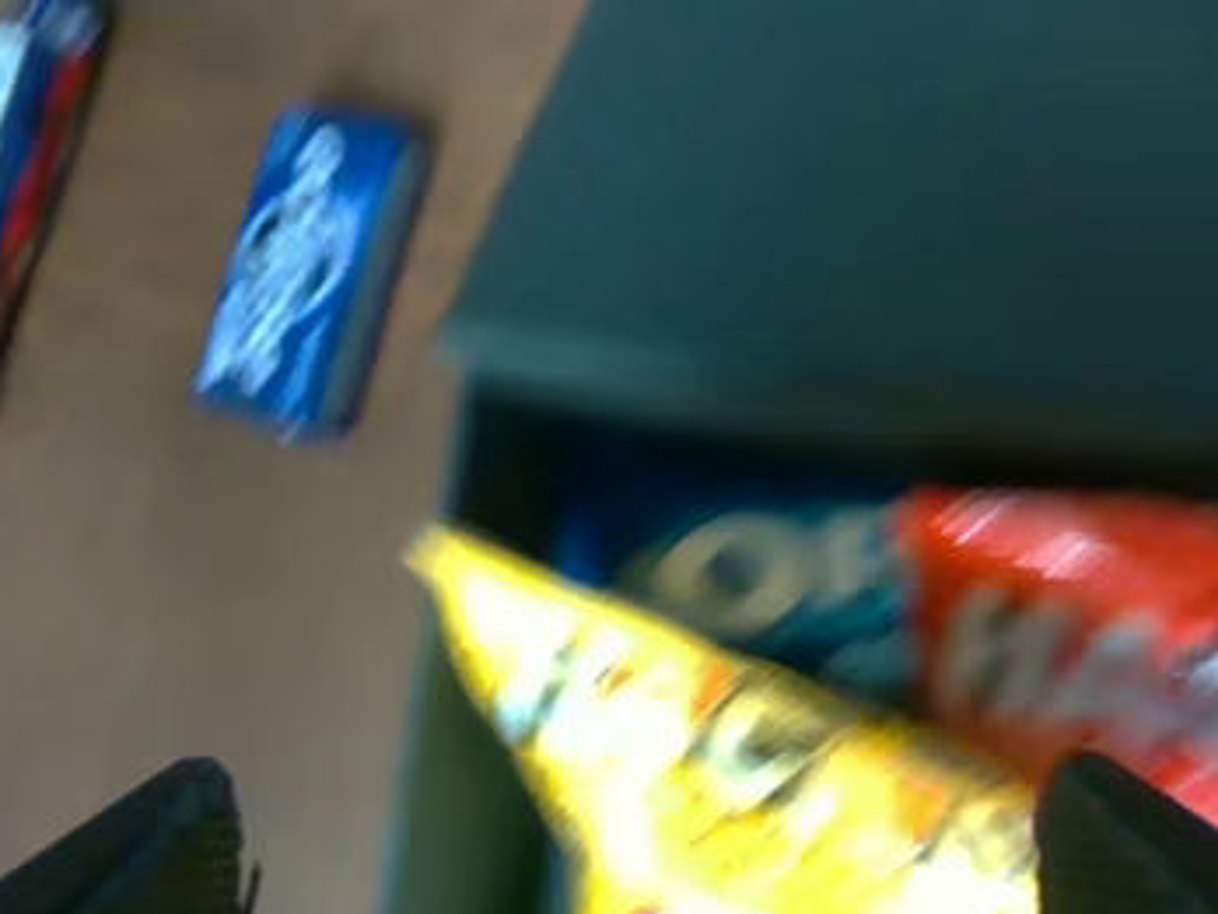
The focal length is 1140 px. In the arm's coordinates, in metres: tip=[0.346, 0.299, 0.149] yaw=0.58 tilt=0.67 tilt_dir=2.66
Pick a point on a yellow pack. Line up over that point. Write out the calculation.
Yellow pack: at (810, 856)
Spot straight below the gripper: (813, 739)
Error right in the image ≈ -0.002 m
Error up in the image ≈ -0.018 m
Image right, in the arm's axes = (cos(yaw), sin(yaw)) = (cos(0.58), sin(0.58)) = (0.836, 0.548)
Image up, in the arm's axes = (-sin(yaw), cos(yaw)) = (-0.548, 0.836)
Move = error right × image right + error up × image up = -0.002 × (0.836, 0.548) + (-0.018) × (-0.548, 0.836) = (0.008, -0.016) m
New position = tip + move = (0.346, 0.299) + (0.008, -0.016) = (0.354, 0.283) m
Distance to move = √(0.008² + (-0.016)²) = 0.018 m
Lined up already (within 0.02 m)? 0.018 < 0.02, so yes
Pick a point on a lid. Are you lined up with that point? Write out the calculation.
Lid: at (1135, 134)
Spot straight below the gripper: (813, 739)
Error right in the image ≈ 0.049 m
Error up in the image ≈ 0.093 m
Image right, in the arm's axes = (cos(yaw), sin(yaw)) = (cos(0.58), sin(0.58)) = (0.836, 0.548)
Image up, in the arm's axes = (-sin(yaw), cos(yaw)) = (-0.548, 0.836)
Move = error right × image right + error up × image up = 0.049 × (0.836, 0.548) + 0.093 × (-0.548, 0.836) = (-0.010, 0.105) m
New position = tip + move = (0.346, 0.299) + (-0.010, 0.105) = (0.336, 0.404) m
Distance to move = √((-0.010)² + 0.105²) = 0.105 m
Lined up (within 0.02 m)? 0.105 ≥ 0.02, so no
